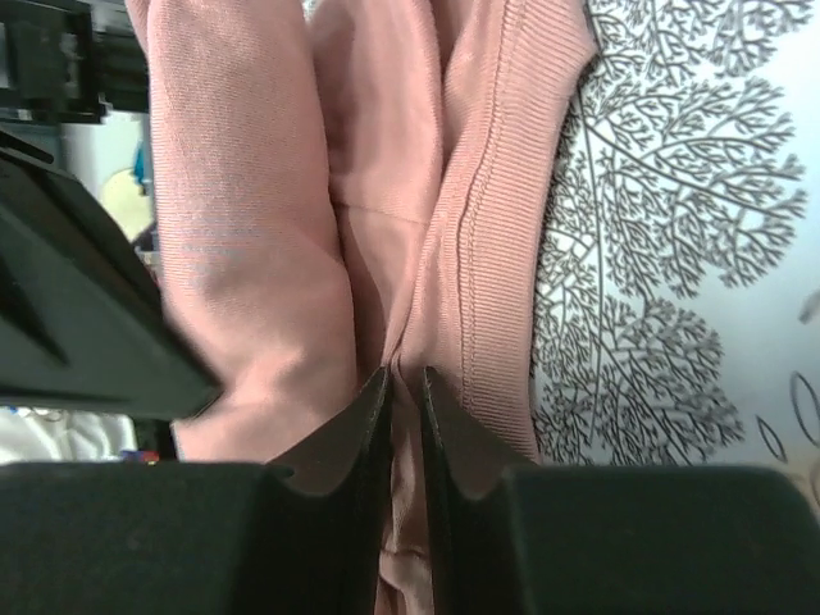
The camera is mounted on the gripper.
In the direction the gripper is pointing, how far off is the pink cloth at 419,108? [cm] Roughly is fine. Don't use digits. Four centimetres.
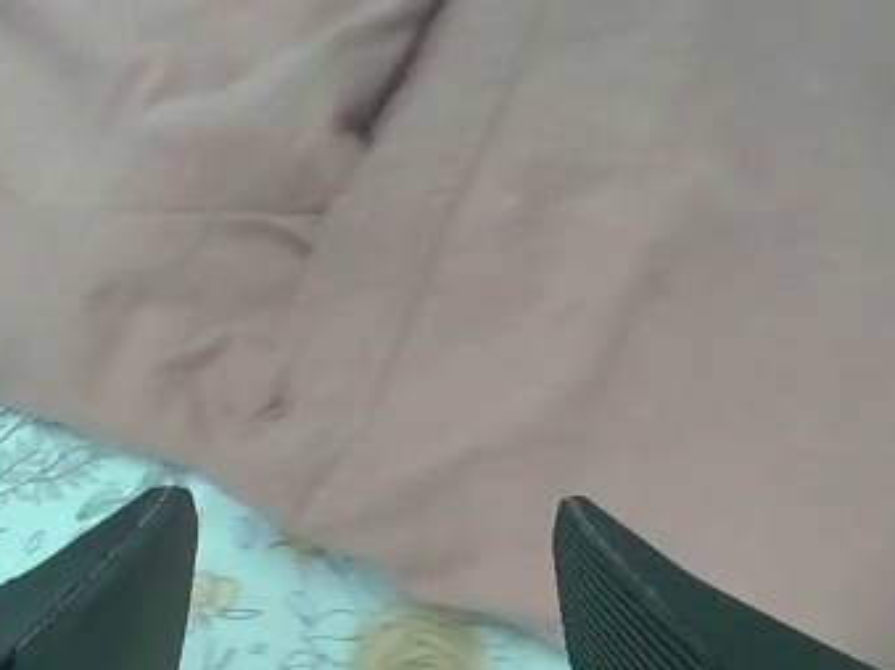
In the direction the gripper is pointing, how far off is the pink cloth at 423,183? [cm] Roughly is fine. Don't use digits. Seventeen centimetres.
